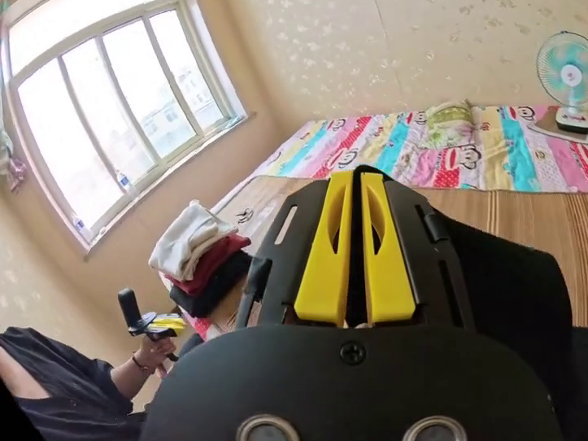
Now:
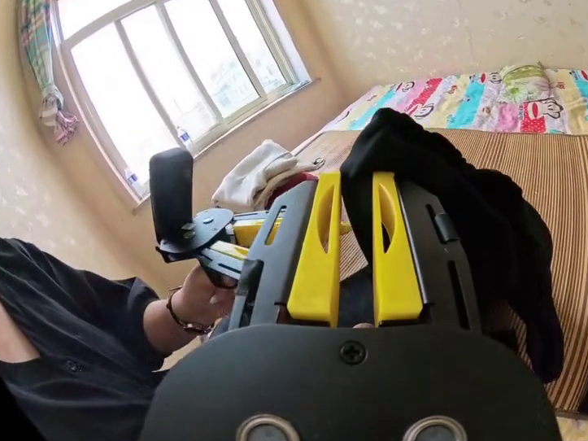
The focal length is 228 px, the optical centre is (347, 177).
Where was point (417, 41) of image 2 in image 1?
[348, 80]
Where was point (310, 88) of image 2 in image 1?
[246, 123]
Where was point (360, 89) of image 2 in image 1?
[296, 123]
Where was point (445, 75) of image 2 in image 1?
[374, 113]
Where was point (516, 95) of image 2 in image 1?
[436, 141]
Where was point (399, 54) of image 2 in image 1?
[331, 92]
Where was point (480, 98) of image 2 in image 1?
[402, 143]
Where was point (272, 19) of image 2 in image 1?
[209, 52]
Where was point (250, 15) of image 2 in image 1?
[187, 48]
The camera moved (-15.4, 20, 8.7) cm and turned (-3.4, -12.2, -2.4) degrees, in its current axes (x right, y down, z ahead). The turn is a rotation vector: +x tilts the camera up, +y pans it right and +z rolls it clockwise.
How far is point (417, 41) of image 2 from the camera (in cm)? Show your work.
Match in image 1: (348, 80)
Lens distortion: too large to triangulate
Estimated depth ≈ 163.8 cm
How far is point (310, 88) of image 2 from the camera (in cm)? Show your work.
Match in image 1: (246, 123)
Lens distortion: too large to triangulate
Estimated depth ≈ 229.3 cm
